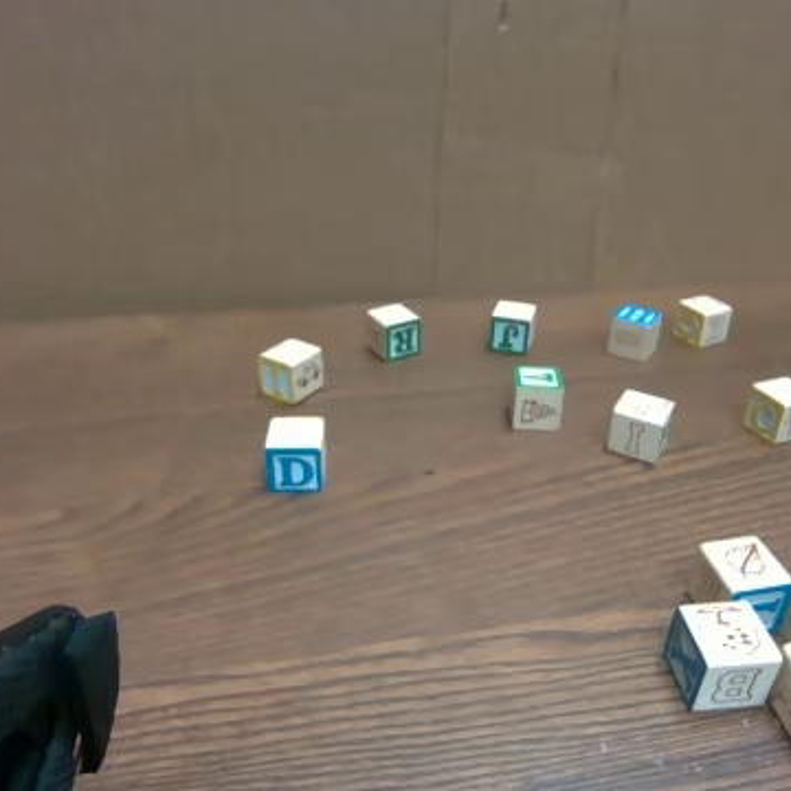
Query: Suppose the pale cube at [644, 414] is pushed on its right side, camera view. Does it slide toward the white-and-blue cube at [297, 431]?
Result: yes
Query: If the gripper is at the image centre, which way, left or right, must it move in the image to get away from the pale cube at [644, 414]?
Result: left
